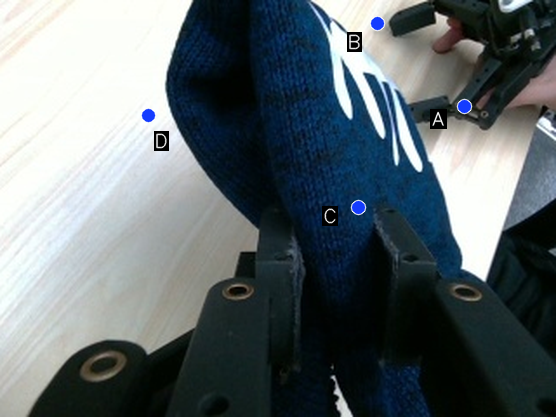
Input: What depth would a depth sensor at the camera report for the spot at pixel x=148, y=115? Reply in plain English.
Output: 284 millimeters from the camera.
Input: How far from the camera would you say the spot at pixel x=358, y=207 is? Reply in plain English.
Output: Its depth is about 90 millimeters.
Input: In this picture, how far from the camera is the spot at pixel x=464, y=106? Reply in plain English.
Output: The camera is 295 millimeters from the spot at pixel x=464, y=106.
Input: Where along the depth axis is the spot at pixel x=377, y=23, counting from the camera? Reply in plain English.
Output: Its depth is about 363 millimeters.
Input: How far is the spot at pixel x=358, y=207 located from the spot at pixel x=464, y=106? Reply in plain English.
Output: About 256 millimeters apart.
